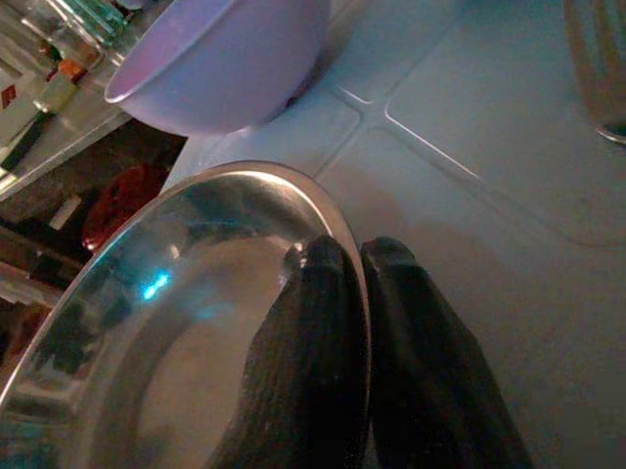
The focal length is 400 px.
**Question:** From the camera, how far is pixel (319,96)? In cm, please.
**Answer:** 21.7 centimetres.

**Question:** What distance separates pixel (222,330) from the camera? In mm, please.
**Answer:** 160 millimetres from the camera.

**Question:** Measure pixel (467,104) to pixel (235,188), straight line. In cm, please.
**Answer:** Just about 9.0 centimetres.

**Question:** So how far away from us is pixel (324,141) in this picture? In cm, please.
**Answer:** 19.2 centimetres.

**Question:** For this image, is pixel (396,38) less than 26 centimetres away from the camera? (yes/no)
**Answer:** yes

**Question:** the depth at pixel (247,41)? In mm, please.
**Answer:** The camera is 173 millimetres from pixel (247,41).

